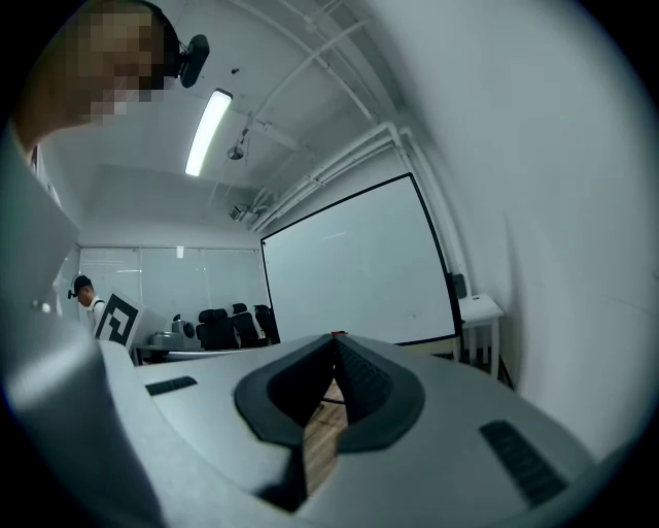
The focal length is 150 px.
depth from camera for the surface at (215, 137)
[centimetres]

That's 163.4 centimetres.

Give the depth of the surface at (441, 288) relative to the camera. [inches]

About 25.7 inches from the camera.

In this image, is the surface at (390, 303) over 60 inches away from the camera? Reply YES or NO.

NO

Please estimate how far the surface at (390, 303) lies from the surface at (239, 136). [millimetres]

Around 2122 millimetres.

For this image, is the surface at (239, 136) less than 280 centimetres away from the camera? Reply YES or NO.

YES

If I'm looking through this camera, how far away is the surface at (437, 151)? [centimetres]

136.1 centimetres.

